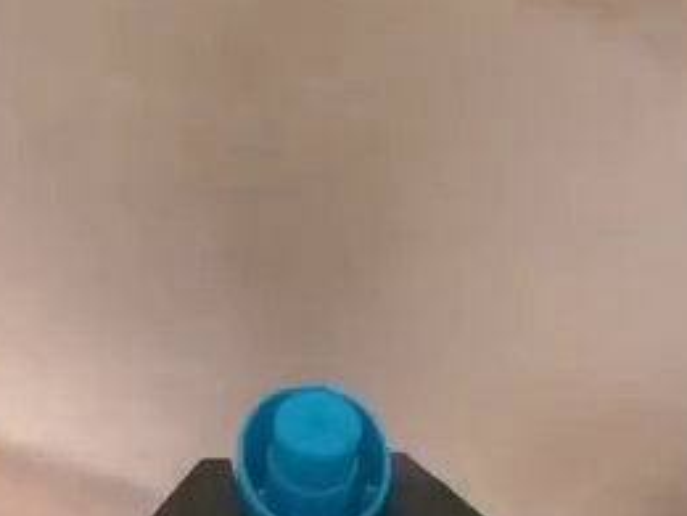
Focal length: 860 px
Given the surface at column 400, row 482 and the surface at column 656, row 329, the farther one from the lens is the surface at column 656, row 329.
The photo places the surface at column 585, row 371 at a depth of 12.9 centimeters.
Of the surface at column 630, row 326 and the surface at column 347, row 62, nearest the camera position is the surface at column 347, row 62.
